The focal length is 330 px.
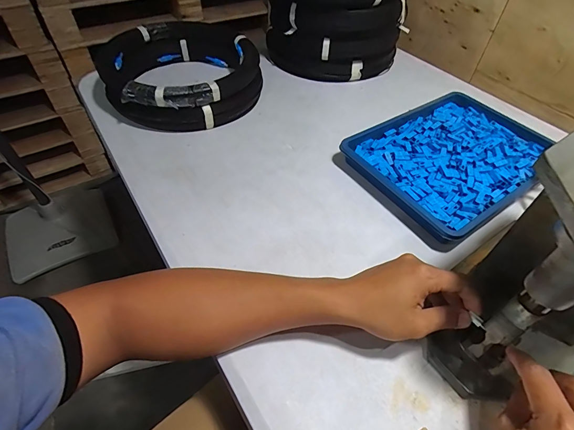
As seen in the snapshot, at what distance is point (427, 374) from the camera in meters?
0.35

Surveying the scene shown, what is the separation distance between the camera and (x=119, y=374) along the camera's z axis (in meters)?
0.98

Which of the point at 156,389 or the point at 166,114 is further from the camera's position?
the point at 156,389

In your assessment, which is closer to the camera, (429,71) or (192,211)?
(192,211)

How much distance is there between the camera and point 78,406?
913 mm

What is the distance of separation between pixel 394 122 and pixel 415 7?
0.50 metres

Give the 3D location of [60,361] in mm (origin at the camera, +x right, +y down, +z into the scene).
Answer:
(-173, 112, 252)

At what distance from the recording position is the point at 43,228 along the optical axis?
48.01 inches

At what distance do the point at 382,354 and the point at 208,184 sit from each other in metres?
0.34

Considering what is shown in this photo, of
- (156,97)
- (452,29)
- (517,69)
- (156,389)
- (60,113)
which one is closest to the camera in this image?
(156,97)

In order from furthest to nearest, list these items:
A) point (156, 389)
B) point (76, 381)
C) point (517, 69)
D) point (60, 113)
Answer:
point (60, 113)
point (156, 389)
point (517, 69)
point (76, 381)

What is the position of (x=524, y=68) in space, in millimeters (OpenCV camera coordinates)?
(539, -332, 749)

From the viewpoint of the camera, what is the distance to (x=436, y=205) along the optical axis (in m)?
0.49

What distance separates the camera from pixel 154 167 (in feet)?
1.74

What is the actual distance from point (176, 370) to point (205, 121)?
31.65 inches

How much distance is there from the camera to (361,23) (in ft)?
2.14

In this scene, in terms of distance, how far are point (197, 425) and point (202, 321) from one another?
0.19 meters

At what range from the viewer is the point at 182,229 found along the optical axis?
0.45 metres

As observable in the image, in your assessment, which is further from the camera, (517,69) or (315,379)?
(517,69)

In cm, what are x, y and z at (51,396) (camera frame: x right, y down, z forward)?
(-18.1, 13.9, 25.4)

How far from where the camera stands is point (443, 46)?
87.6cm

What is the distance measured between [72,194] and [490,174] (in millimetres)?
1532

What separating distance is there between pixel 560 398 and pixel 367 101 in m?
0.61
